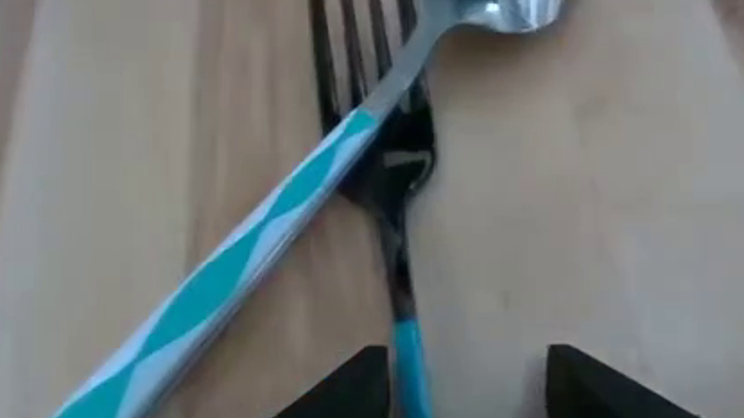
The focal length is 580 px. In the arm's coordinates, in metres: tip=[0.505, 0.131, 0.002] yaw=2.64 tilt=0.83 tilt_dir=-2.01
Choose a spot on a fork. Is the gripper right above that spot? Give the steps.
Fork: pixel (406, 305)
Going straight down, the gripper lands at: (471, 370)
Gap right in the picture ≈ -0.012 m
Gap up in the picture ≈ 0.012 m
Picture right, in the arm's axes = (cos(yaw), sin(yaw)) = (cos(2.64), sin(2.64)) = (-0.877, 0.481)
Picture up, in the arm's axes = (-sin(yaw), cos(yaw)) = (-0.481, -0.877)
Move = gap right × picture right + gap up × picture up = -0.012 × (-0.877, 0.481) + 0.012 × (-0.481, -0.877) = (0.005, -0.016) m
New position = tip + move = (0.505, 0.131) + (0.005, -0.016) = (0.510, 0.115) m
Distance to move = √(0.005² + (-0.016)²) = 0.017 m
Lined up (within 0.02 m)? 0.017 < 0.02, so yes
